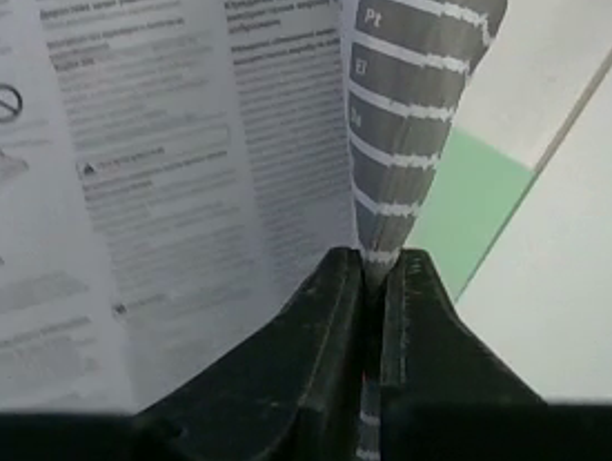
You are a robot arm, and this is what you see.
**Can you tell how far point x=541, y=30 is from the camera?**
0.408 m

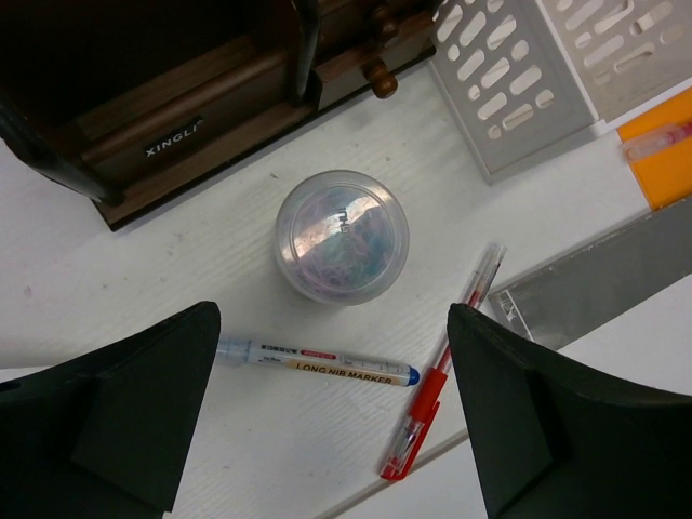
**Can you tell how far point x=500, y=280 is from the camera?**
0.252 m

